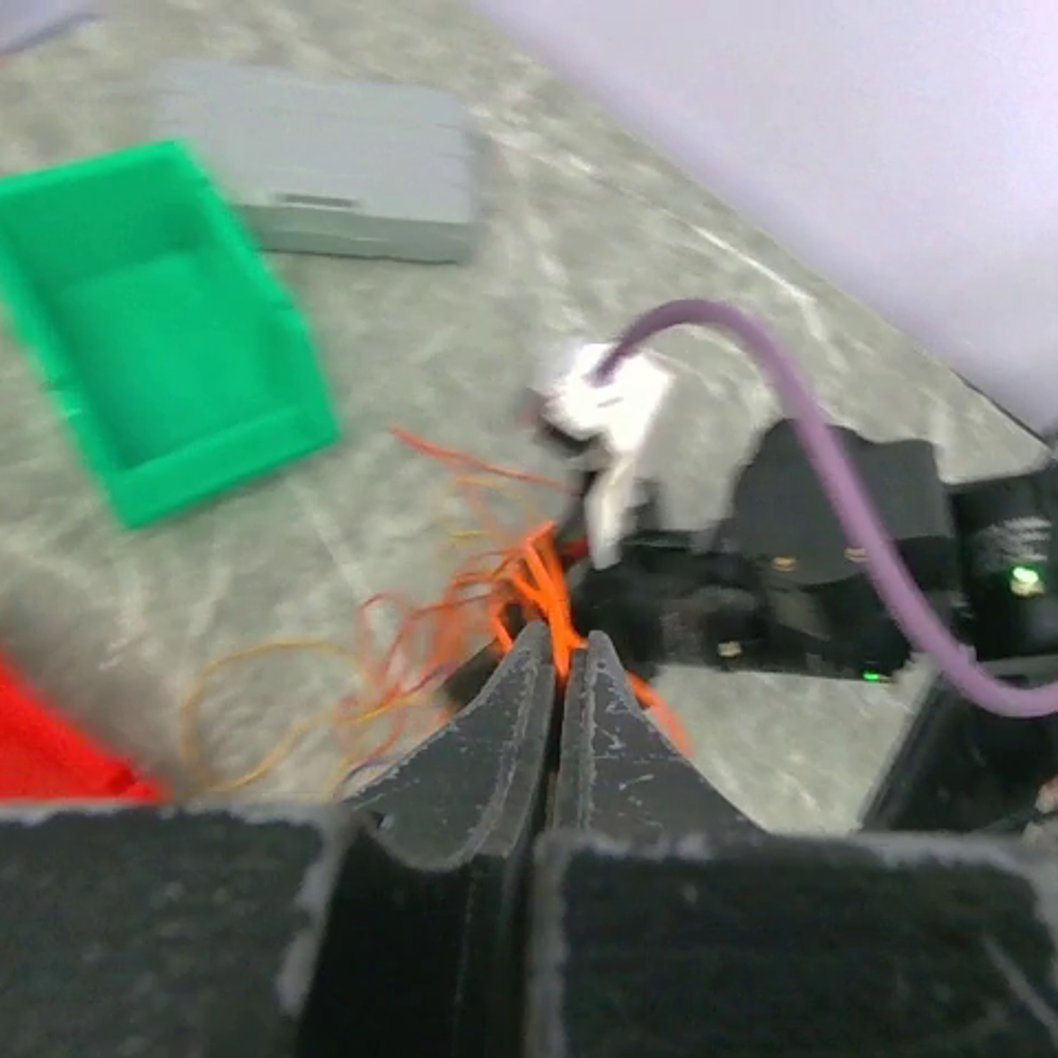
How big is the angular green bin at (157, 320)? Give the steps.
Actual size ≈ 18.3 cm
Edges: (77, 164), (238, 481)
Apparent size = √((238 - 77)² + (481 - 164)²) = 356 px
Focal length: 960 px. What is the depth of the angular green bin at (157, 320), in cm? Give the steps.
Distance from the camera = focal length × actual size / apparent size = 960 × 18.3 / 356 = 49.3 cm
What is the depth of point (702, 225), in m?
0.712
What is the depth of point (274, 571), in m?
0.506
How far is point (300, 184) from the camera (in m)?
0.563
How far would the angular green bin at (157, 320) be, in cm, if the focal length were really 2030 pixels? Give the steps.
Distance from the camera = focal length × actual size / apparent size = 2030 × 18.3 / 356 = 104.4 cm
